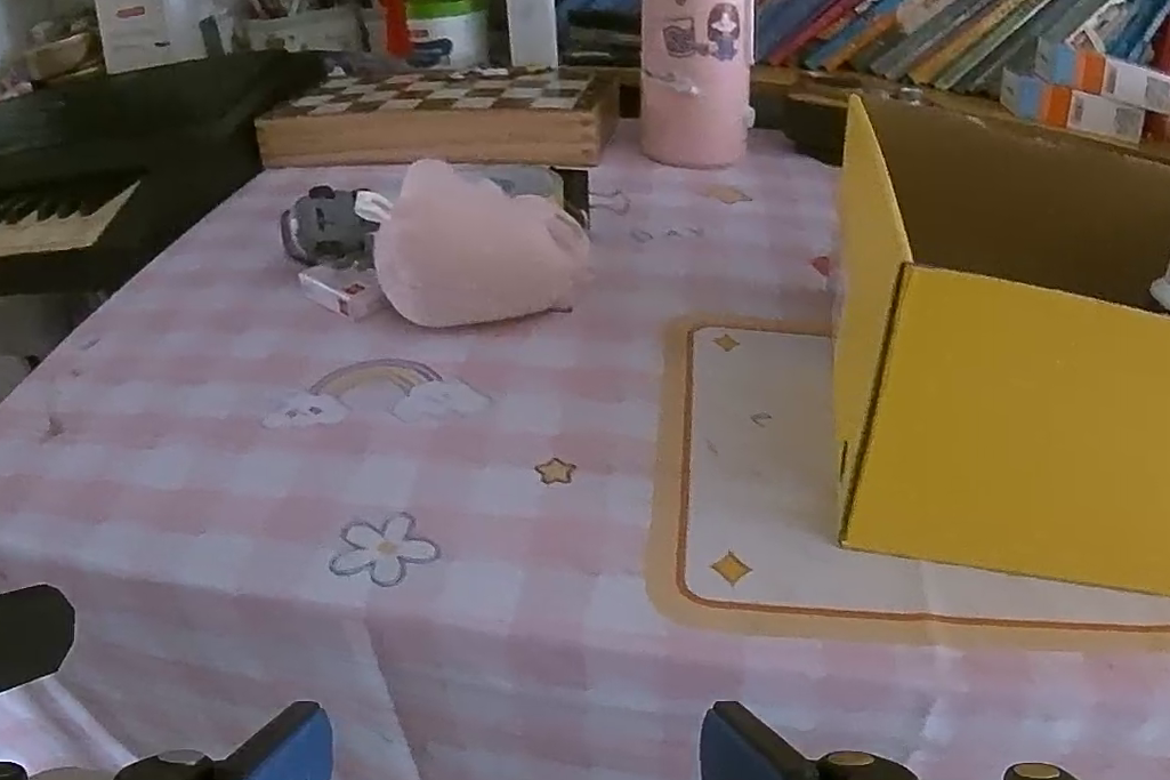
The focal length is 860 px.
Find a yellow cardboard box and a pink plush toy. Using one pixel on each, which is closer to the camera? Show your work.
Yellow cardboard box: pixel (1021, 418), depth ≈ 24.3 cm
Pink plush toy: pixel (462, 252), depth ≈ 39.9 cm
Comparison: 24.3 < 39.9
Answer: yellow cardboard box
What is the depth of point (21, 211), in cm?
63.9
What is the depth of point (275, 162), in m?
0.66
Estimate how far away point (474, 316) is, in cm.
42.3
